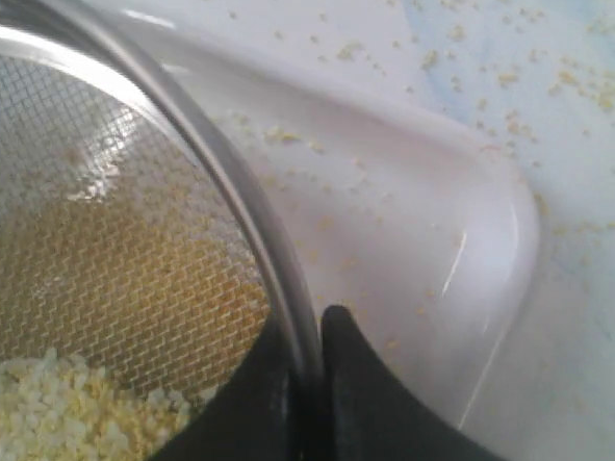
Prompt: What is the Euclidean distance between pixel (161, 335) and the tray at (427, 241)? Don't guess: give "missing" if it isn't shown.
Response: 7.7 centimetres

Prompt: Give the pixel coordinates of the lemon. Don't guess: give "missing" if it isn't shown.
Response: missing

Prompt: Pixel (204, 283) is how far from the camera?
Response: 13.7 centimetres

